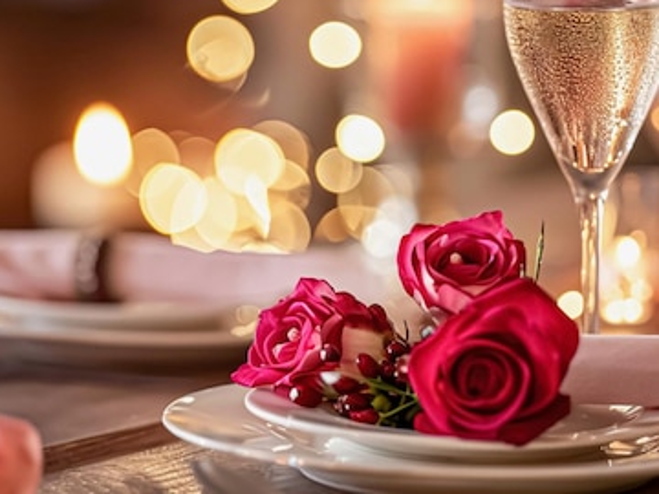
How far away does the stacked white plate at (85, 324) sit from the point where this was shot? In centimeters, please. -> 159.0 cm.
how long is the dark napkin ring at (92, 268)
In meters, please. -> About 0.045 m, I think.
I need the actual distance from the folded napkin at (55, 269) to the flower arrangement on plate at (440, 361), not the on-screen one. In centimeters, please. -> 65.0 cm
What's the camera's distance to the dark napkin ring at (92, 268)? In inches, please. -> The dark napkin ring at (92, 268) sits about 67.8 in away.
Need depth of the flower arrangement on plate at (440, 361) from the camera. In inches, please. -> 46.0 in or so.
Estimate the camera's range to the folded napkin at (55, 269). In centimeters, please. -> Roughly 177.5 cm.
